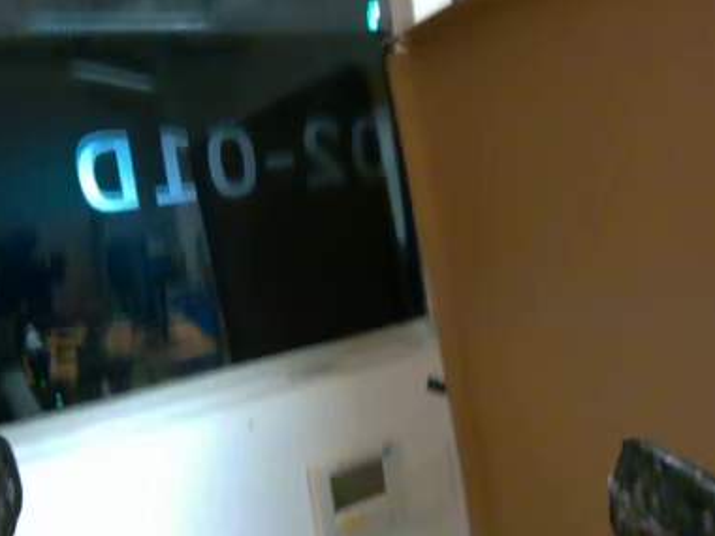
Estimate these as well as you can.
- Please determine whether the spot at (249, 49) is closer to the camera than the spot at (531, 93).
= No.
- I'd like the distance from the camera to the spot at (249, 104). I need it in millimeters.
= 771
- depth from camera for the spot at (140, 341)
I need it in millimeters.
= 723
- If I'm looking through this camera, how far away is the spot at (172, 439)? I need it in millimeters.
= 692
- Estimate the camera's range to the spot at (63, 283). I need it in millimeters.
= 676
